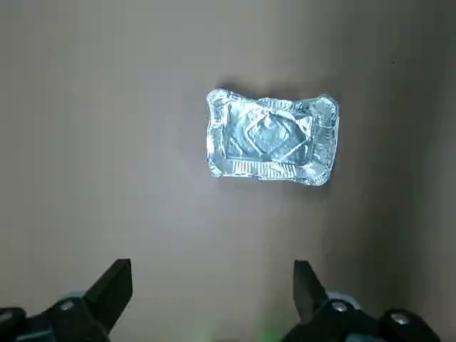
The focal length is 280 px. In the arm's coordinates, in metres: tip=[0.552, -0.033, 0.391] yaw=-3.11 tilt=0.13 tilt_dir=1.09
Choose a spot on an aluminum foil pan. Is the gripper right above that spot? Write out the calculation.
Aluminum foil pan: pixel (266, 139)
Going straight down, the gripper lands at: (241, 153)
Offset right in the image ≈ 0.048 m
Offset up in the image ≈ 0.028 m
Image right, in the arm's axes = (cos(yaw), sin(yaw)) = (cos(-3.11), sin(-3.11)) = (-1.000, -0.032)
Image up, in the arm's axes = (-sin(yaw), cos(yaw)) = (0.032, -1.000)
Move = offset right × image right + offset up × image up = 0.048 × (-1.000, -0.032) + 0.028 × (0.032, -1.000) = (-0.047, -0.030) m
Goal = tip + move = (0.552, -0.033) + (-0.047, -0.030) = (0.505, -0.063) m
Distance to move = √((-0.047)² + (-0.030)²) = 0.056 m
Lined up (within 0.02 m)? 0.056 ≥ 0.02, so no
